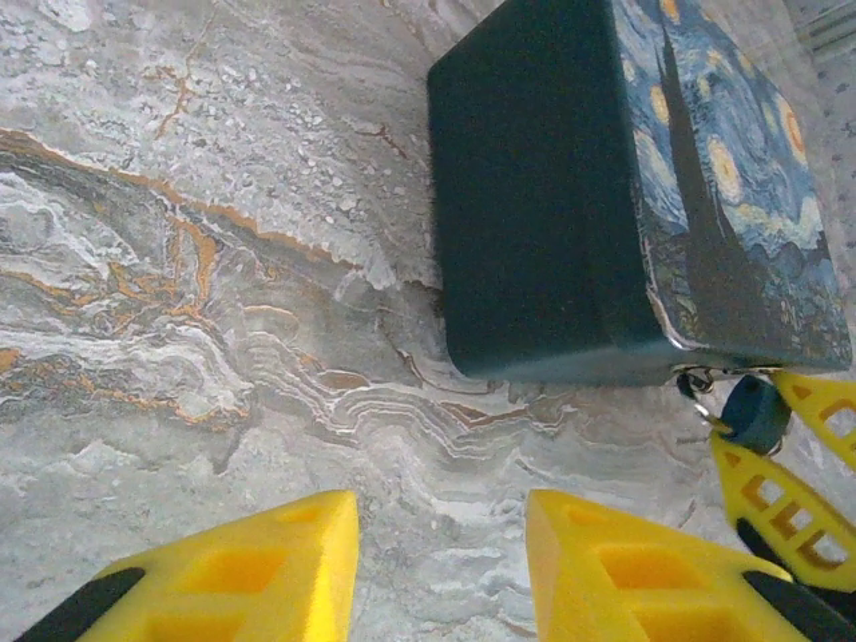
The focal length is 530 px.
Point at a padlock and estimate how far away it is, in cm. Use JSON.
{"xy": [756, 413], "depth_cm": 17.7}
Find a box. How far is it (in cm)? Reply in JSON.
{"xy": [631, 240], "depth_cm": 12.7}
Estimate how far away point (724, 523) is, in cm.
30.6
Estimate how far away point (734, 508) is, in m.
0.175
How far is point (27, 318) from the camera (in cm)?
11.0
